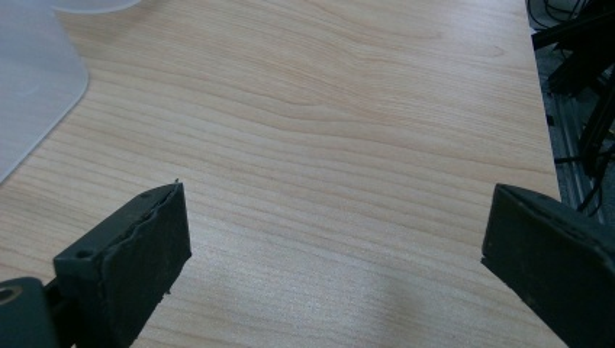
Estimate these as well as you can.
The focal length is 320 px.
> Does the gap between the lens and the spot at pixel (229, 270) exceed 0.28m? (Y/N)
N
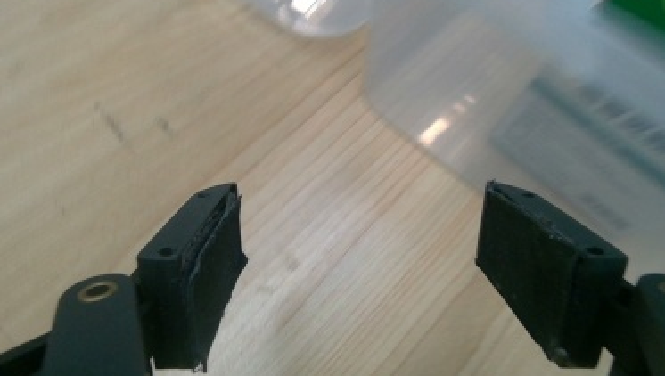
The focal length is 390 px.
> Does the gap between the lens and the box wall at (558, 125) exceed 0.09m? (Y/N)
Y
